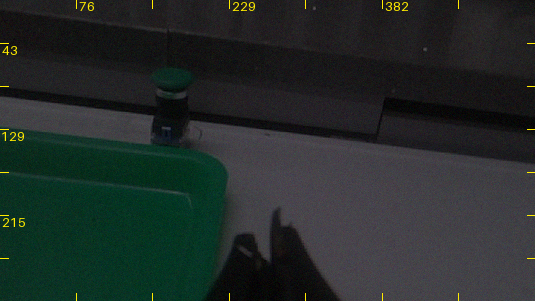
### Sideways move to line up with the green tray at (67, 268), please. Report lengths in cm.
left by 12.8 cm

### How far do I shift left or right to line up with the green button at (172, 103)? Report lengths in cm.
left by 8.1 cm

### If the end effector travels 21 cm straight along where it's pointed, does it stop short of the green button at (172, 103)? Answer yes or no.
yes

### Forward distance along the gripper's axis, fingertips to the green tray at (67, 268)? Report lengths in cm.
19.4 cm

